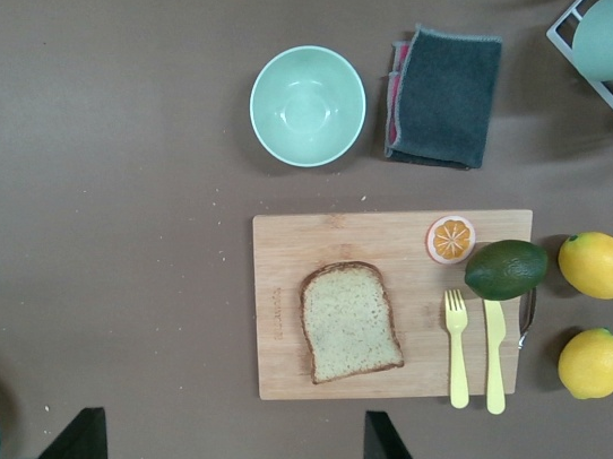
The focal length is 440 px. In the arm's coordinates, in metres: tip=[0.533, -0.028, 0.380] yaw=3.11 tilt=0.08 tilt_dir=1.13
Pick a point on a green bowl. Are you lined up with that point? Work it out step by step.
Green bowl: pixel (307, 95)
Going straight down, the gripper lands at: (266, 254)
Gap right in the image ≈ 0.048 m
Gap up in the image ≈ 0.180 m
Image right, in the arm's axes = (cos(yaw), sin(yaw)) = (cos(3.11), sin(3.11)) = (-1.000, 0.032)
Image up, in the arm's axes = (-sin(yaw), cos(yaw)) = (-0.032, -1.000)
Move = gap right × image right + gap up × image up = 0.048 × (-1.000, 0.032) + 0.180 × (-0.032, -1.000) = (-0.054, -0.178) m
Goal = tip + move = (0.533, -0.028) + (-0.054, -0.178) = (0.479, -0.206) m
Length of the move = √((-0.054)² + (-0.178)²) = 0.186 m
Lined up (within 0.02 m)? 0.186 ≥ 0.02, so no
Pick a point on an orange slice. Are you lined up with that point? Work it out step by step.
Orange slice: pixel (452, 236)
Going straight down, the gripper lands at: (266, 254)
Gap right in the image ≈ 0.219 m
Gap up in the image ≈ 0.021 m
Image right, in the arm's axes = (cos(yaw), sin(yaw)) = (cos(3.11), sin(3.11)) = (-1.000, 0.032)
Image up, in the arm's axes = (-sin(yaw), cos(yaw)) = (-0.032, -1.000)
Move = gap right × image right + gap up × image up = 0.219 × (-1.000, 0.032) + 0.021 × (-0.032, -1.000) = (-0.220, -0.014) m
Goal = tip + move = (0.533, -0.028) + (-0.220, -0.014) = (0.313, -0.042) m
Length of the move = √((-0.220)² + (-0.014)²) = 0.220 m
Lined up (within 0.02 m)? 0.220 ≥ 0.02, so no
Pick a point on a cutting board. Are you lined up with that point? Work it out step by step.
Cutting board: pixel (292, 243)
Going straight down, the gripper lands at: (266, 254)
Gap right in the image ≈ 0.032 m
Gap up in the image ≈ 0.013 m
Image right, in the arm's axes = (cos(yaw), sin(yaw)) = (cos(3.11), sin(3.11)) = (-1.000, 0.032)
Image up, in the arm's axes = (-sin(yaw), cos(yaw)) = (-0.032, -1.000)
Move = gap right × image right + gap up × image up = 0.032 × (-1.000, 0.032) + 0.013 × (-0.032, -1.000) = (-0.032, -0.012) m
Goal = tip + move = (0.533, -0.028) + (-0.032, -0.012) = (0.501, -0.040) m
Length of the move = √((-0.032)² + (-0.012)²) = 0.034 m
Lined up (within 0.02 m)? 0.034 ≥ 0.02, so no
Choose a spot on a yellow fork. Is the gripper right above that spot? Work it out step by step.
Yellow fork: pixel (455, 311)
Going straight down, the gripper lands at: (266, 254)
Gap right in the image ≈ 0.227 m
Gap up in the image ≈ -0.070 m
Image right, in the arm's axes = (cos(yaw), sin(yaw)) = (cos(3.11), sin(3.11)) = (-1.000, 0.032)
Image up, in the arm's axes = (-sin(yaw), cos(yaw)) = (-0.032, -1.000)
Move = gap right × image right + gap up × image up = 0.227 × (-1.000, 0.032) + (-0.070) × (-0.032, -1.000) = (-0.225, 0.077) m
Goal = tip + move = (0.533, -0.028) + (-0.225, 0.077) = (0.308, 0.049) m
Length of the move = √((-0.225)² + 0.077²) = 0.238 m
Lined up (within 0.02 m)? 0.238 ≥ 0.02, so no
